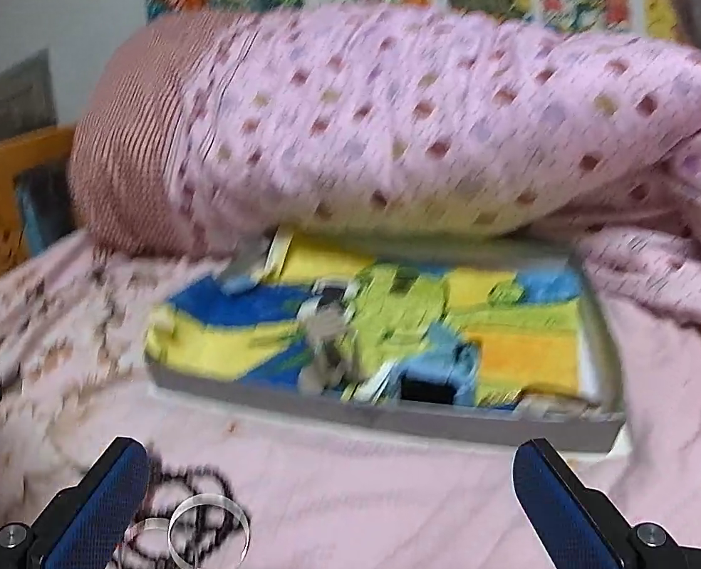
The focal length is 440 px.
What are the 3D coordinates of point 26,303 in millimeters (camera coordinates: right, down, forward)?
(-394, 15, 428)

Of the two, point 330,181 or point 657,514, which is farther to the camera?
point 330,181

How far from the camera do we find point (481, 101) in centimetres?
34.8

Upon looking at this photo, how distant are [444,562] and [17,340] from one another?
1.433 ft

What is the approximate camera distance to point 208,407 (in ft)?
0.96

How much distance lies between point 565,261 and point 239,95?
15.34 inches

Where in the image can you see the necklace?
(189,480)

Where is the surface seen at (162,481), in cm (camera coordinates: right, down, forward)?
(-11.3, 11.8, 22.8)

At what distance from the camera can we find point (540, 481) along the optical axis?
89 millimetres

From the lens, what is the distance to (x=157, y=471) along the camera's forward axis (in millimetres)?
237

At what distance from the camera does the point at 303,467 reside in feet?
0.79

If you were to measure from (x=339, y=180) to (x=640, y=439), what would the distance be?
0.32 meters

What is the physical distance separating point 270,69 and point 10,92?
1.47 meters

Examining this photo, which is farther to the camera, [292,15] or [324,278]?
[292,15]

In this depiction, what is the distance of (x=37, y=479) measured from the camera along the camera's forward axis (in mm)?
219

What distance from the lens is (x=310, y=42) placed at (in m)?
0.46

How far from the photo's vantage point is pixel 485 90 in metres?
0.35
